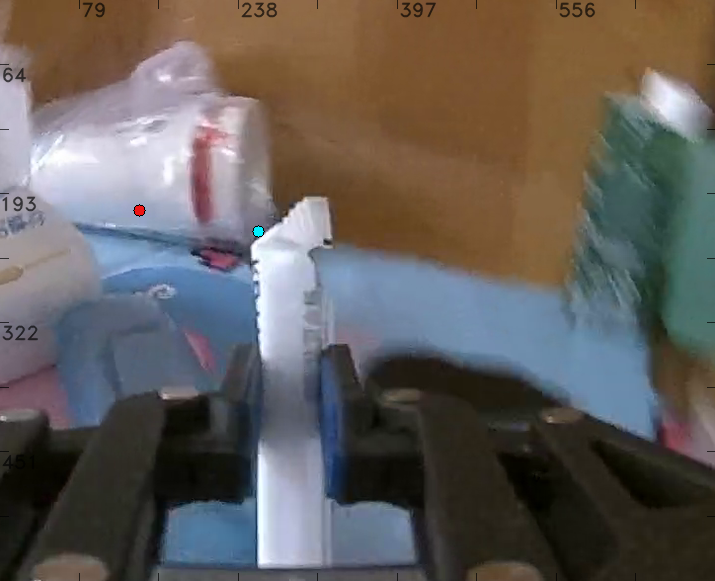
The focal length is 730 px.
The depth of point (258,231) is 408 millimetres.
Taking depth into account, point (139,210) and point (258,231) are 68 millimetres apart.
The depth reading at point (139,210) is 400 millimetres.
